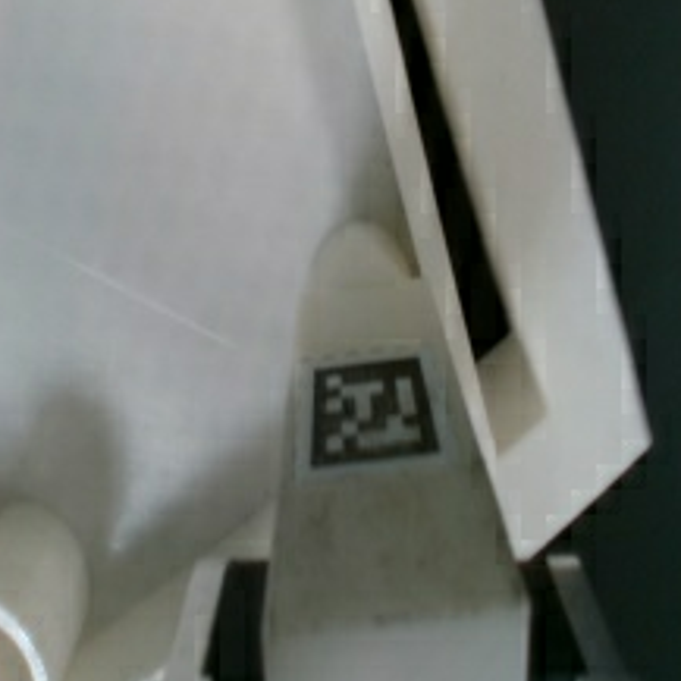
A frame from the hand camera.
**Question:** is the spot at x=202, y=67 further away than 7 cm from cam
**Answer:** yep

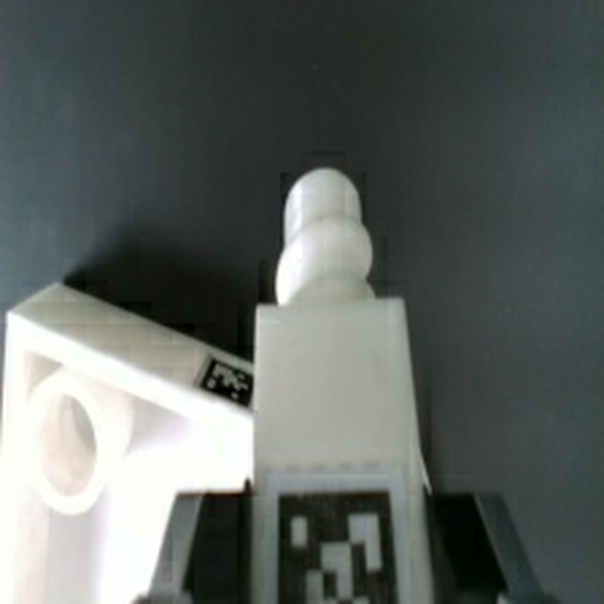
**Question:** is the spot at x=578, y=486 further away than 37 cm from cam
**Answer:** nope

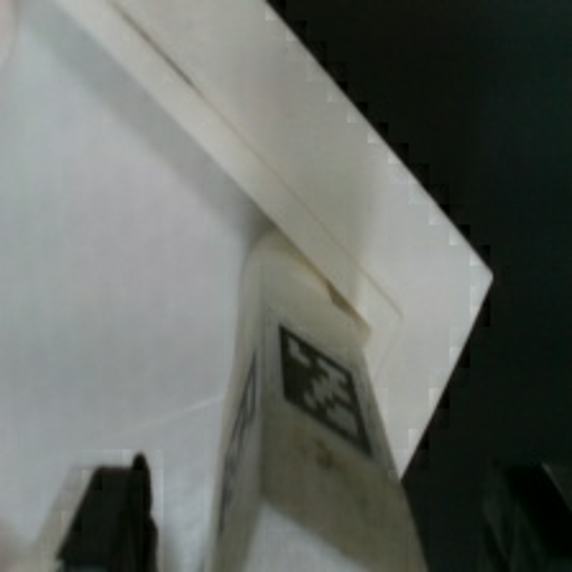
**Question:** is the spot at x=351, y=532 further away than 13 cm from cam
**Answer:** nope

